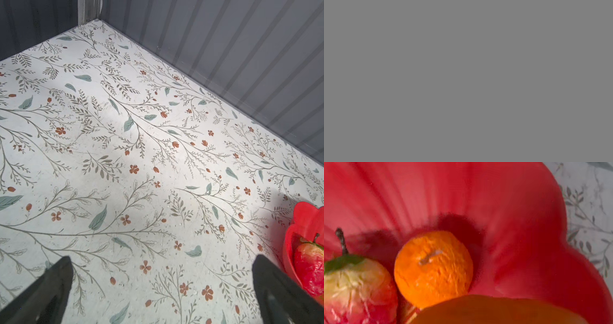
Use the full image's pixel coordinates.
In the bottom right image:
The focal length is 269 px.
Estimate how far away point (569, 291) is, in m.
0.16
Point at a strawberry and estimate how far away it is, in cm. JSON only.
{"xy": [355, 306], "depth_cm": 16.9}
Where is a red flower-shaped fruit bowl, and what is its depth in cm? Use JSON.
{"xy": [420, 179], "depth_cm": 19.9}
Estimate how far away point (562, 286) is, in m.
0.16
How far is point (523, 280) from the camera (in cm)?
19.3
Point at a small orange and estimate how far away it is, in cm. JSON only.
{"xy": [433, 268], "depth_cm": 17.0}
